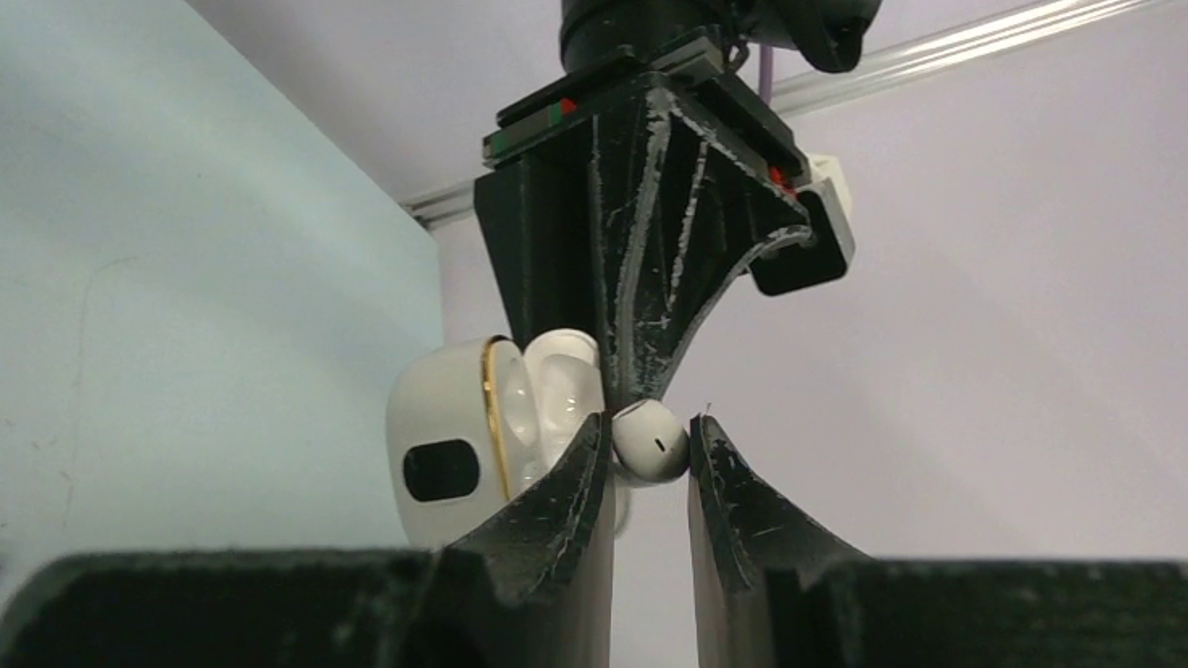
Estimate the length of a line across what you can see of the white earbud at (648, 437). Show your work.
Physical size: about 1.7 cm
Endpoints: (637, 403), (664, 483)
Apparent size = sqrt((664 - 637)^2 + (483 - 403)^2) = 84 px
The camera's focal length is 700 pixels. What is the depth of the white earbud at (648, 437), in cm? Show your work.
Distance = focal length * physical size / apparent size = 700 * 1.7 / 84 = 14.2 cm
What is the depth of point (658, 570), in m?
0.64
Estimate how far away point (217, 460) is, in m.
0.43
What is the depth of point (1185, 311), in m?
0.61
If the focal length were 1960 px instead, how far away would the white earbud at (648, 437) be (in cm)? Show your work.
Distance = focal length * physical size / apparent size = 1960 * 1.7 / 84 = 39.7 cm
